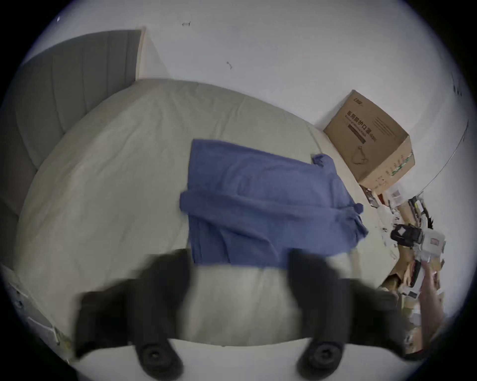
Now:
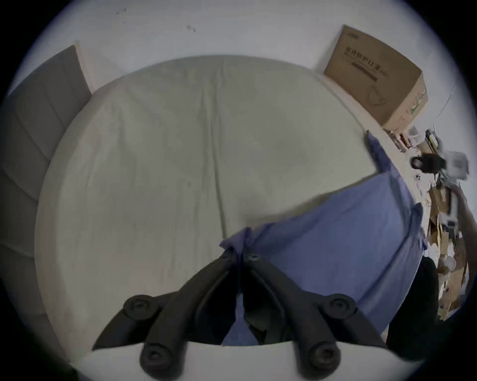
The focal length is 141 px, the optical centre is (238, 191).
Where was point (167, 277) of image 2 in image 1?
[161, 201]
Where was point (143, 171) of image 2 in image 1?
[170, 149]
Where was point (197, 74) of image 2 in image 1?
[220, 105]
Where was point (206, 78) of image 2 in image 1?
[224, 111]
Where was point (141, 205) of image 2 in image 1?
[163, 164]
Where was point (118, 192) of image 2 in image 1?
[150, 153]
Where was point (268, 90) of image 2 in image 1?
[259, 133]
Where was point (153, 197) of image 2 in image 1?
[171, 163]
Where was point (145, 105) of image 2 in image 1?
[180, 113]
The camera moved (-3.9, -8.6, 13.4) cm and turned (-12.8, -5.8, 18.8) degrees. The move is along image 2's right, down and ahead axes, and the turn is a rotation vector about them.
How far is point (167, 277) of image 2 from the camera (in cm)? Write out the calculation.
In image 1: (161, 201)
Lens distortion: too large to triangulate
Depth ≈ 11.9 cm
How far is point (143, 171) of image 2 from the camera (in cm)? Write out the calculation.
In image 1: (170, 149)
Lens distortion: too large to triangulate
Depth ≈ 16.4 cm
